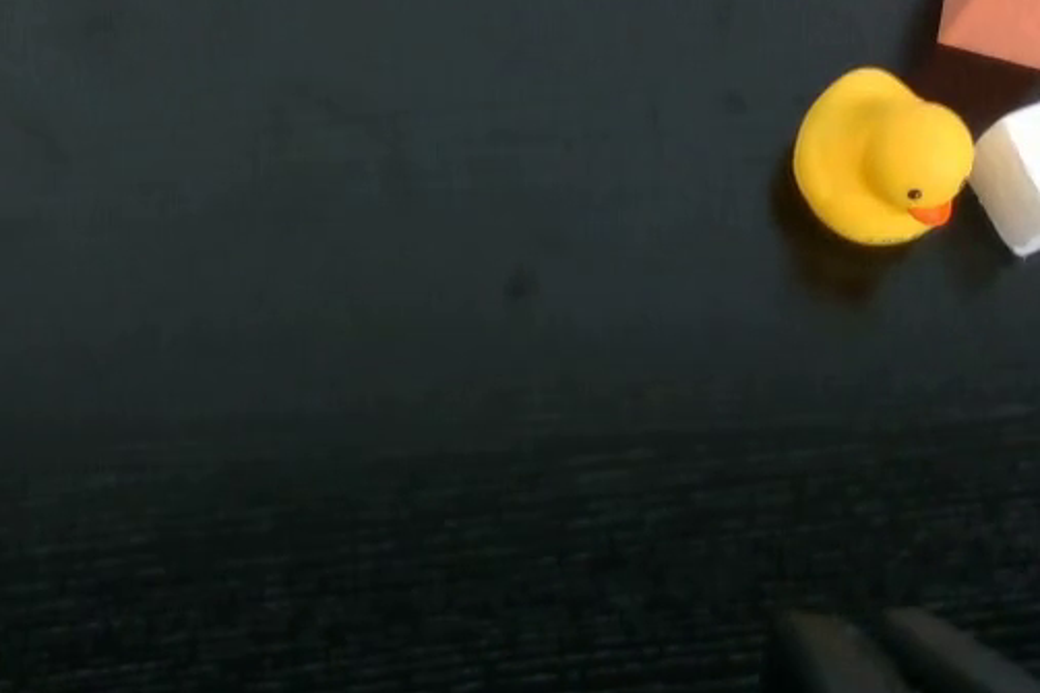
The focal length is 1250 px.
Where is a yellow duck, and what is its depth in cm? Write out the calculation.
Position in the image: (881, 158)
Edges: (805, 119), (949, 205)
Size in the image = √((949 − 805)² + (205 − 119)²) = 168 px
Actual size ≈ 5.6 cm
Depth = focal length × actual size / size in the image = 1250 × 5.6 / 168 = 41.7 cm
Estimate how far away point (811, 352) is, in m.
0.401
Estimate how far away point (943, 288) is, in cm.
41.1
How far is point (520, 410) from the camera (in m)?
0.390
